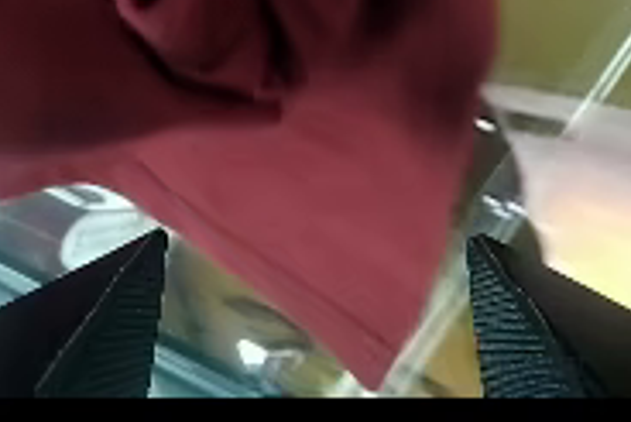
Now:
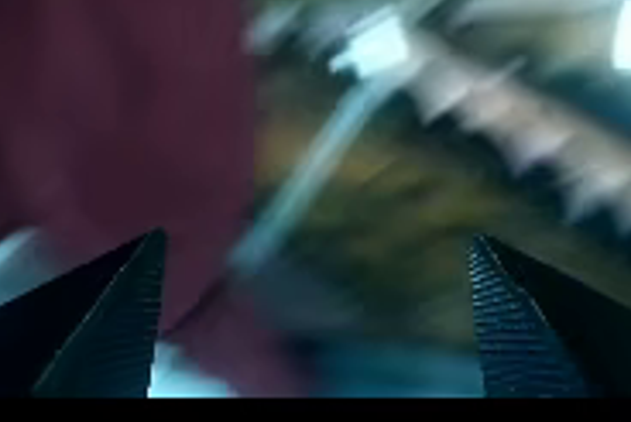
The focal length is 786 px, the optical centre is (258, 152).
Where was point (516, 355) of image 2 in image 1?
on the gripper
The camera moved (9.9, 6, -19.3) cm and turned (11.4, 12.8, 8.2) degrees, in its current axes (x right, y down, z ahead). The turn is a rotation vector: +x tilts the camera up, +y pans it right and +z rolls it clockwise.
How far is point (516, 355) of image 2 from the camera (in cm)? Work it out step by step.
Same point in image 1: it moves with the camera, so can't triangulate
Estimated depth ≈ 11.4 cm
